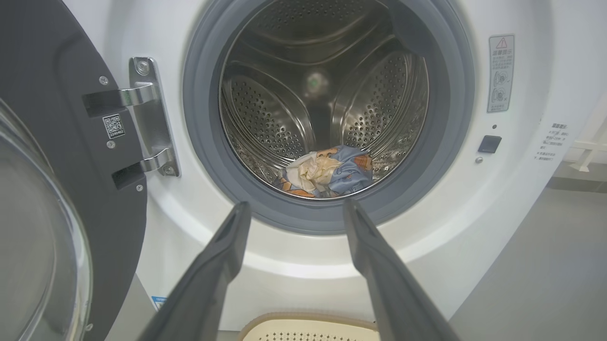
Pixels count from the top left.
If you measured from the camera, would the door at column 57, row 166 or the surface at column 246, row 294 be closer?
door at column 57, row 166
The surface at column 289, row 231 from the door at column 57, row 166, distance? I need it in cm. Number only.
26.0
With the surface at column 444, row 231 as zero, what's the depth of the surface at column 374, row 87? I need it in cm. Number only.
21.6
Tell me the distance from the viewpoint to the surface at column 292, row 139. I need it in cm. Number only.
57.2
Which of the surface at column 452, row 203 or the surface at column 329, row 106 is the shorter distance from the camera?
surface at column 452, row 203
